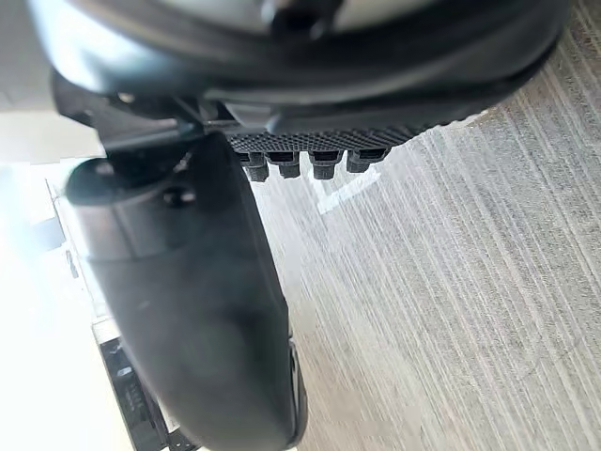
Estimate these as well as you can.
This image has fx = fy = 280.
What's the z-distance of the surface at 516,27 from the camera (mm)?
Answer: Depth: 52 mm.
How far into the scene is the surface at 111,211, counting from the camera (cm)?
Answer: 4.0 cm.
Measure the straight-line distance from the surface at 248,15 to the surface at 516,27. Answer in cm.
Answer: Somewhere around 4.9 cm.
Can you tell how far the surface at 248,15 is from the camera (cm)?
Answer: I'd say 4.2 cm.
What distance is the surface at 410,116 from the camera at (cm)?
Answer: Close to 6.5 cm.
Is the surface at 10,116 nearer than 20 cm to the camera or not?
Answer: yes
